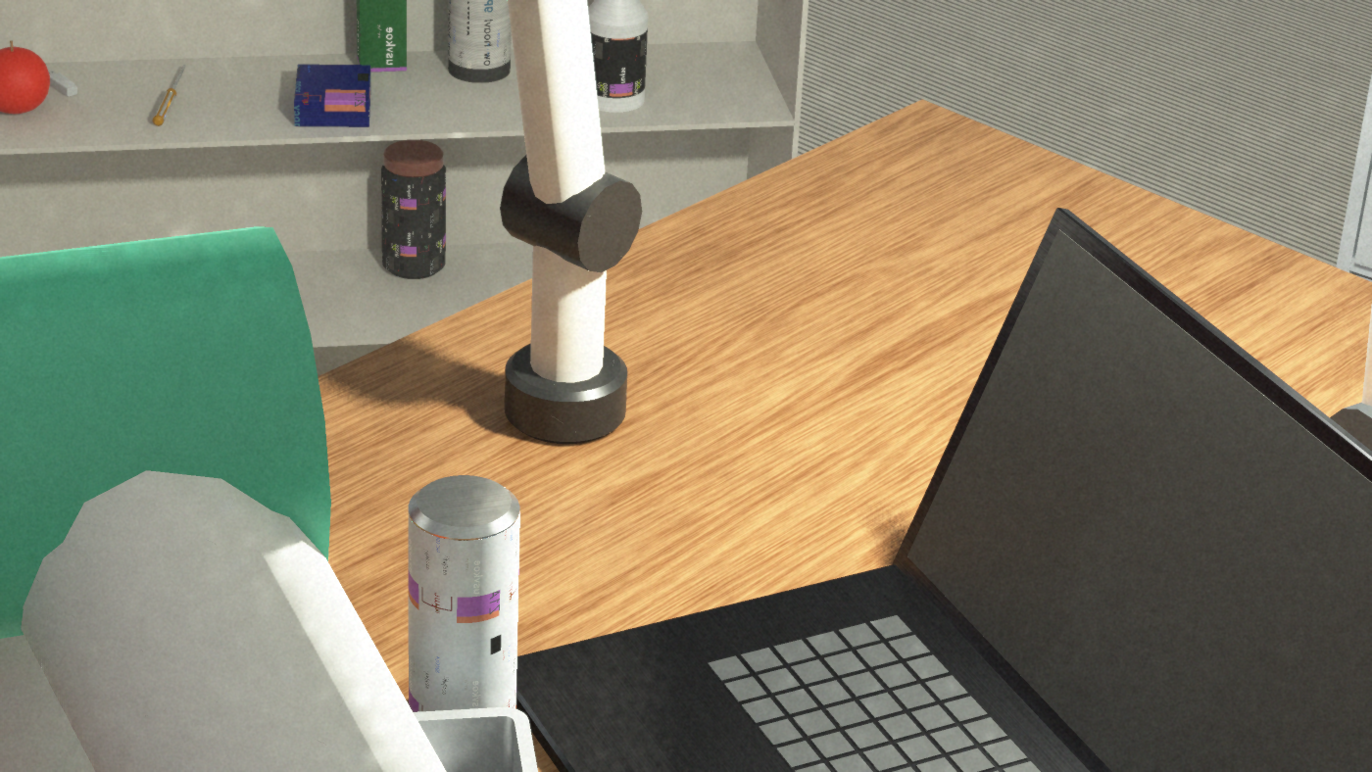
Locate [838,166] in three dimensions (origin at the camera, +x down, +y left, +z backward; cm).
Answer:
(-15.3, -10.6, -199.2)

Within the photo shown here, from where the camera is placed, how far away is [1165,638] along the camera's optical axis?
137.2cm

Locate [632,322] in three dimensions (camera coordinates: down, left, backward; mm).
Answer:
(-39, 33, -1788)

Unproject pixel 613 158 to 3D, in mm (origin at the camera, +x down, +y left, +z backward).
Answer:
(-238, 75, -3003)

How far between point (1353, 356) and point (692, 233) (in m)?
0.43

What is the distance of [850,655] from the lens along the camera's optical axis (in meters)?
1.47

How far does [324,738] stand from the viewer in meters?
0.71

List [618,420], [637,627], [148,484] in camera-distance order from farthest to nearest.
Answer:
[618,420]
[637,627]
[148,484]

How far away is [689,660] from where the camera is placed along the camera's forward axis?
1466mm

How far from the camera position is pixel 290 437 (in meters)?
0.75

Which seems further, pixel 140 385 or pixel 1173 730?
pixel 1173 730

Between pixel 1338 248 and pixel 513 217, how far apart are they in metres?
2.20

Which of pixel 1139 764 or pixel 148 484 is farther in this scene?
pixel 1139 764

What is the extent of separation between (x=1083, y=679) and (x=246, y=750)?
0.77m

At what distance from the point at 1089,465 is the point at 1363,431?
173mm

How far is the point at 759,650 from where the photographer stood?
58.07 inches

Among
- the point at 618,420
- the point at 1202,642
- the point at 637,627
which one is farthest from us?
the point at 618,420

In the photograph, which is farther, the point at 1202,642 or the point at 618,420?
the point at 618,420

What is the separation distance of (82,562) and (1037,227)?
4.155 feet

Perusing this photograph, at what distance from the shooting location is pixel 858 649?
148.2cm

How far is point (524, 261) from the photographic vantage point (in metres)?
3.00

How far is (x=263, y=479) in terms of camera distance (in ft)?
2.45

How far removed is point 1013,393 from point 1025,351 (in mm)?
23
